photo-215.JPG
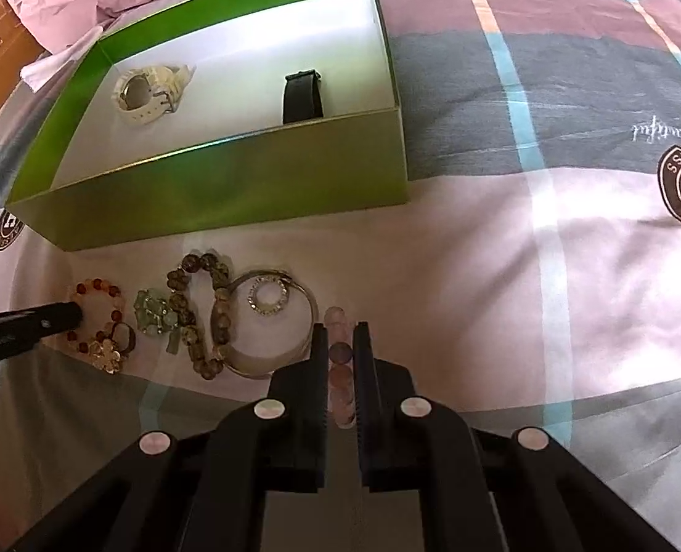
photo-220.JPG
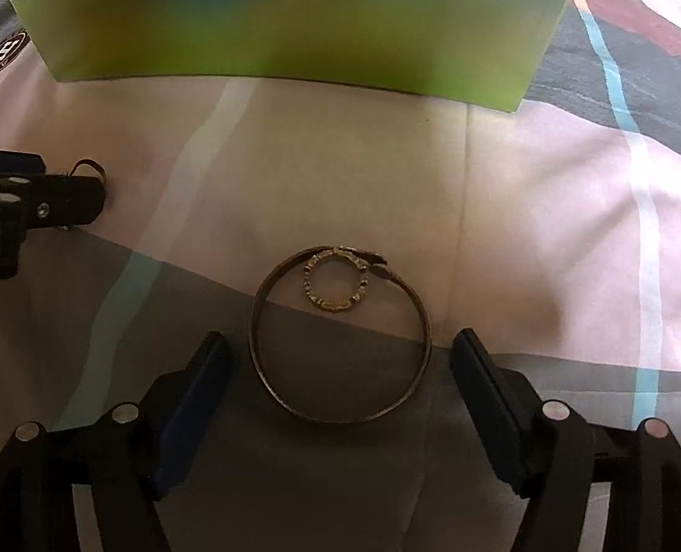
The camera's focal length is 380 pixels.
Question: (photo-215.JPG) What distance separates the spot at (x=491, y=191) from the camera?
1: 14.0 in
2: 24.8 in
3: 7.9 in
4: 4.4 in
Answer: 3

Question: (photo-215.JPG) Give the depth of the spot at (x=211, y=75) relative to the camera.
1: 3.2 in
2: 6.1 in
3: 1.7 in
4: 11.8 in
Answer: 4

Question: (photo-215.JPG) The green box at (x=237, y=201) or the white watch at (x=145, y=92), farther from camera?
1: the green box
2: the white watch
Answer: 2

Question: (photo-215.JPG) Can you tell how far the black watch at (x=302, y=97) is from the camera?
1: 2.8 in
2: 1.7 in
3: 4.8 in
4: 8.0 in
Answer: 4

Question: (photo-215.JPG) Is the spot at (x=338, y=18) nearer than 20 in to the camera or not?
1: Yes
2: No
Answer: 1

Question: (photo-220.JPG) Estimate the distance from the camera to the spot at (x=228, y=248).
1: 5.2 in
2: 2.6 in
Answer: 1

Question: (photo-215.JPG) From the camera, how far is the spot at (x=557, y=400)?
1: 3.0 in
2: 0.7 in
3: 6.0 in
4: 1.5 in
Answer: 3

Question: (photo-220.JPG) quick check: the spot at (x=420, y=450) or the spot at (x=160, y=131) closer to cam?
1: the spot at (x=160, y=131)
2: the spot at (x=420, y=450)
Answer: 2

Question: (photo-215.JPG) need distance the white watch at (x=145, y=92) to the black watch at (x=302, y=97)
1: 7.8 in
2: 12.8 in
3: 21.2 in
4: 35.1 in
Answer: 1

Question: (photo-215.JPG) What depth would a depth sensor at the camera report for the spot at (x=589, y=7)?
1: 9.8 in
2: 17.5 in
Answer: 1

